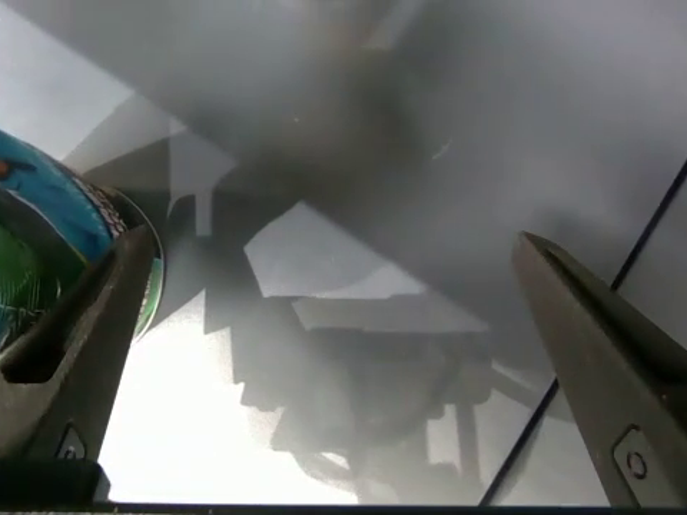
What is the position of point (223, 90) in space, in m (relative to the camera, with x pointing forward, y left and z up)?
(0.204, 0.053, 0.074)

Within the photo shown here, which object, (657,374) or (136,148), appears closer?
(657,374)

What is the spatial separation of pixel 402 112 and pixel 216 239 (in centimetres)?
9.7

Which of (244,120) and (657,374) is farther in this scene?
(244,120)

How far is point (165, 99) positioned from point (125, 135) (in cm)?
2.4

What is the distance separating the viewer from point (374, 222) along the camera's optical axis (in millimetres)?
195

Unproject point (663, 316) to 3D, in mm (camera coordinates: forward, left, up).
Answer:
(196, -126, -24)

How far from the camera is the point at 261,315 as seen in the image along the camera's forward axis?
185 millimetres

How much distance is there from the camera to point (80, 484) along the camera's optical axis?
0.058 metres

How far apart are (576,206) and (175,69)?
183 millimetres

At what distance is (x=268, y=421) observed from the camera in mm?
179

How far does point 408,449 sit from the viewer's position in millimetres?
180

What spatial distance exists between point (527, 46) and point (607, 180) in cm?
6.8

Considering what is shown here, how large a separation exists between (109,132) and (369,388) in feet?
0.508

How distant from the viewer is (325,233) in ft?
0.632

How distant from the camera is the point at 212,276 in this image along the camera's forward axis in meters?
0.187

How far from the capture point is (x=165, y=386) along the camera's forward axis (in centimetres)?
17.9

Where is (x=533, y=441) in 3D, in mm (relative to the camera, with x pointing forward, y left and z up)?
(183, -71, -69)

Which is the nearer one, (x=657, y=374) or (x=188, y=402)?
(x=657, y=374)

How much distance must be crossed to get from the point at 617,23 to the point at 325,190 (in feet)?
0.489

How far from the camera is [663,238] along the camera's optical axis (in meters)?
0.202
